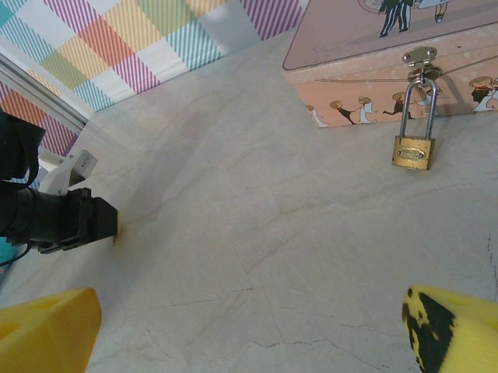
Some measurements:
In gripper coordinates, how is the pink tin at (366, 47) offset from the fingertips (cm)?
right by 9.8 centimetres, up by 6.6 centimetres, forward by 21.1 centimetres

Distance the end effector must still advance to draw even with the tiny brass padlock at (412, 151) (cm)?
around 17.4 centimetres

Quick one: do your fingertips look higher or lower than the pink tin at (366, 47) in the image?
lower

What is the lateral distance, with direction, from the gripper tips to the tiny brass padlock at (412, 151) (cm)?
right by 13.7 centimetres

